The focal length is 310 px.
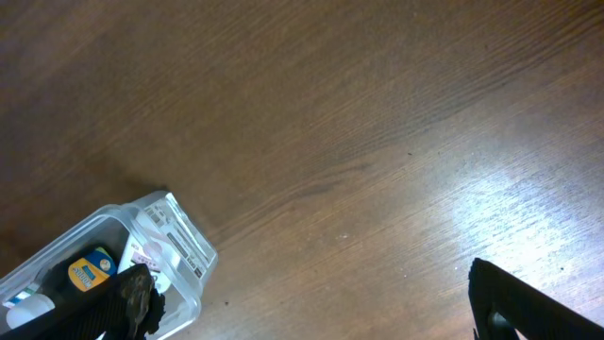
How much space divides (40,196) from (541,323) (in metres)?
0.485

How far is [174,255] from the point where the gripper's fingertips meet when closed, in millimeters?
239

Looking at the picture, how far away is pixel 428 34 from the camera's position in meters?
0.304

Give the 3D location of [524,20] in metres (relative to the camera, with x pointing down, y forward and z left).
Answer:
(-0.144, 0.294, -0.219)

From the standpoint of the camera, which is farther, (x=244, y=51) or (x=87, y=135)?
(x=87, y=135)

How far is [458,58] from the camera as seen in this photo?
30.6 centimetres

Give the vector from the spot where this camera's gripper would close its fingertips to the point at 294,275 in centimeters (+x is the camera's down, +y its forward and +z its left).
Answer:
(9.5, 28.0, 0.5)

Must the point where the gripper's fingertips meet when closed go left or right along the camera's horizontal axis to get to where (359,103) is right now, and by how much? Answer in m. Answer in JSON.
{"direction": "right", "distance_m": 0.063}

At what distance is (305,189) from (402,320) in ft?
0.680

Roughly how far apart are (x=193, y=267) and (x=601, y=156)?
1.439 feet

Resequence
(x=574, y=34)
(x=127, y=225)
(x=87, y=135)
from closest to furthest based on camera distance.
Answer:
(x=127, y=225)
(x=574, y=34)
(x=87, y=135)

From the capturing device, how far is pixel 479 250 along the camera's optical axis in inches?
13.81

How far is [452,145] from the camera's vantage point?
0.326 meters

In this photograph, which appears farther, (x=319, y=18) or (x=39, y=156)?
(x=39, y=156)

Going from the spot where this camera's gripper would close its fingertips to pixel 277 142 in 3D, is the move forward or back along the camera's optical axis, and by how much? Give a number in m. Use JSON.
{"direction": "forward", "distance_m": 0.244}

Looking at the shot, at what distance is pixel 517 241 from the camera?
345 millimetres

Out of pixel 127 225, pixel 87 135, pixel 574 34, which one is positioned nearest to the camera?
pixel 127 225

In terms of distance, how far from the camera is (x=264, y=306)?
0.387 m

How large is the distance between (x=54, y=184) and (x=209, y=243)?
0.667ft

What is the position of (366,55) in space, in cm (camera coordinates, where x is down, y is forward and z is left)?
(-11.6, 31.3, -6.9)

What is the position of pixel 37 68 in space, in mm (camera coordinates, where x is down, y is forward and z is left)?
(-113, 341, 294)

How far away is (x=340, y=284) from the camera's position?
37.3 centimetres

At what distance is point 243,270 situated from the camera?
0.378 m

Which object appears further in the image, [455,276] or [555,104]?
[455,276]

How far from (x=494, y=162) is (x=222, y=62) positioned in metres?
0.310

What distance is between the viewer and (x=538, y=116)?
1.026 feet

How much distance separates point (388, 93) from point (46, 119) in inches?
15.31
